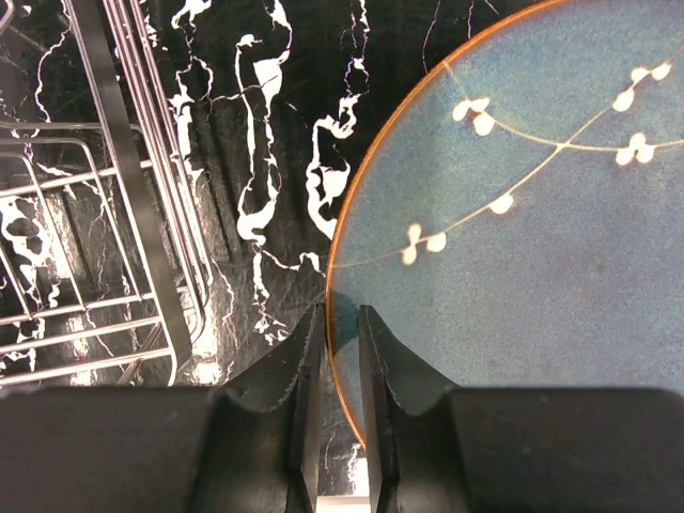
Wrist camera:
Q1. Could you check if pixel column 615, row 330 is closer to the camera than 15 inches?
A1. Yes

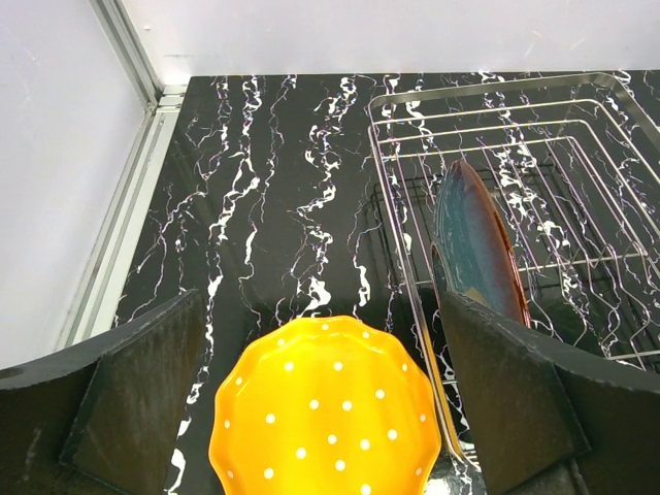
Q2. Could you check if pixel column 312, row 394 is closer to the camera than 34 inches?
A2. Yes

